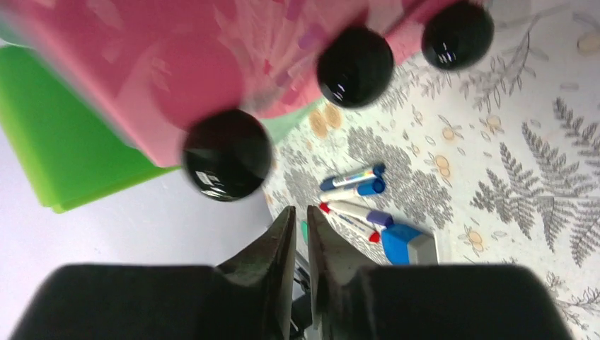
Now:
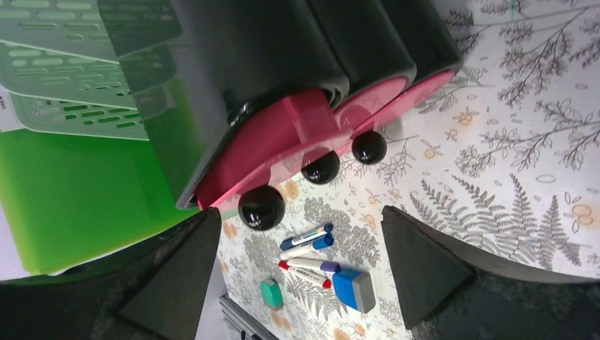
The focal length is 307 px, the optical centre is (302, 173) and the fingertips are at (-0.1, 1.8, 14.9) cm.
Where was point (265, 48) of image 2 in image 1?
out of view
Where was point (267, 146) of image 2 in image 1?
out of view
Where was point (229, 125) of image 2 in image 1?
out of view
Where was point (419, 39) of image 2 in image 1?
out of view
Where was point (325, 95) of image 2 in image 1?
out of view
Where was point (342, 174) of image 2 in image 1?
[402, 93]
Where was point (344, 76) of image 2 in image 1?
out of view
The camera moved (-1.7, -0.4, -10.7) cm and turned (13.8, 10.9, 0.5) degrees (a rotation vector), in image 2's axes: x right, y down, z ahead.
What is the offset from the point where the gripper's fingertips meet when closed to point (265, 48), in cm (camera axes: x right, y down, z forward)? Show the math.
In image 1: out of view, so can't triangulate
Depth: about 12.7 cm
Right of the camera = (x - centre x) * depth / focal length = (265 - 302) * 12.7 / 307 = -1.5 cm
Down from the camera = (y - centre y) * depth / focal length = (48 - 173) * 12.7 / 307 = -5.2 cm
Offset = (right, down, depth) - fingertips = (-1.5, -5.2, 12.7) - (-0.1, 1.8, 14.9) = (-1.4, -7.0, -2.2) cm
If I closed now, would that point be between the fingertips? no
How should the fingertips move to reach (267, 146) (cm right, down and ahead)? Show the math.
In image 1: out of view, so can't triangulate
Depth: about 13.7 cm
Right of the camera = (x - centre x) * depth / focal length = (267 - 302) * 13.7 / 307 = -1.6 cm
Down from the camera = (y - centre y) * depth / focal length = (146 - 173) * 13.7 / 307 = -1.2 cm
Offset = (right, down, depth) - fingertips = (-1.6, -1.2, 13.7) - (-0.1, 1.8, 14.9) = (-1.5, -3.0, -1.2) cm
If I closed now, would that point be between the fingertips? no
